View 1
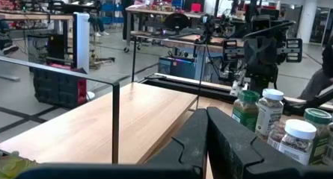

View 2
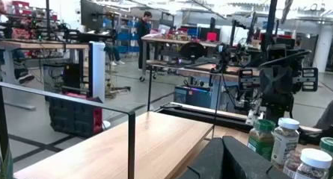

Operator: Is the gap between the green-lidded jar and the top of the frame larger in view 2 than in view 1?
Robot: Yes.
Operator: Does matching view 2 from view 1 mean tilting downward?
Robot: No.
